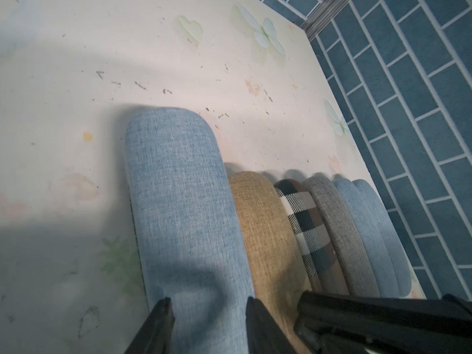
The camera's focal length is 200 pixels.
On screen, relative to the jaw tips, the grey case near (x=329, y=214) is higher.
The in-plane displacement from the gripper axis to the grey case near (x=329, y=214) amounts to 4.9 inches right and 0.9 inches down.
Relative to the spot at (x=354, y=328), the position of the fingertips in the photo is higher.
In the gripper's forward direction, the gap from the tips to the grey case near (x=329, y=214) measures 4.1 inches.
